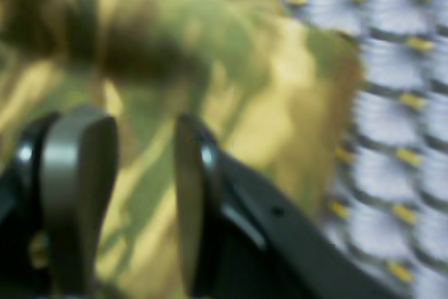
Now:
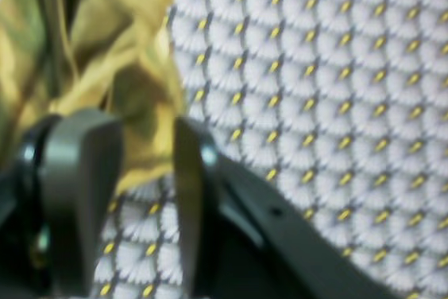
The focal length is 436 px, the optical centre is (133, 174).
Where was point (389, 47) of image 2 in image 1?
out of view
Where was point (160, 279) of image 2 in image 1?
[416, 253]
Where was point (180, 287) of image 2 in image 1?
out of view
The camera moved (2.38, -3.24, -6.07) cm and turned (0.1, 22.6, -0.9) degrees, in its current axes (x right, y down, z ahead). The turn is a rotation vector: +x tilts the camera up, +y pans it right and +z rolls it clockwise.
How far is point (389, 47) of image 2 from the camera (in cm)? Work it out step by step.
In image 1: out of view, so can't triangulate
Depth by eye ≈ 33.8 cm
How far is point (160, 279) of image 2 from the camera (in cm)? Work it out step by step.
In image 1: (416, 253)
Lens distortion: small
Corrected for the turn = (416, 253) rotated by (-0.1, -22.6, 0.9) degrees = (212, 245)
Shift in x = 212 − 160 = 52 px
Pixels from centre = 212 − 133 = 79 px
Depth = (focal length × move right − pixels from centre × move ahead) ÷ shift = (436 × 2.38 − 79 × (-6.07)) ÷ 52 = (1037.68 − (-479.53)) ÷ 52 = 1517.21 ÷ 52 = 29.2 cm
